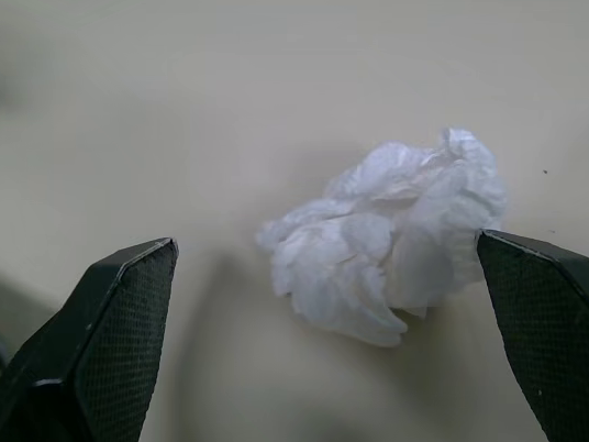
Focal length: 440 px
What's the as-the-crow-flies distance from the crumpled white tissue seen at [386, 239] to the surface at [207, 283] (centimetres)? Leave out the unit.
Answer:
4.9
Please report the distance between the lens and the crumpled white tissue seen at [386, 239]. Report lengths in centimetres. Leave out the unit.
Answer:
10.0
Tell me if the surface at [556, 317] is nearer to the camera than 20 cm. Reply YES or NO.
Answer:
YES
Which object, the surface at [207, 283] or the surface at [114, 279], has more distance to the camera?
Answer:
surface at [207, 283]
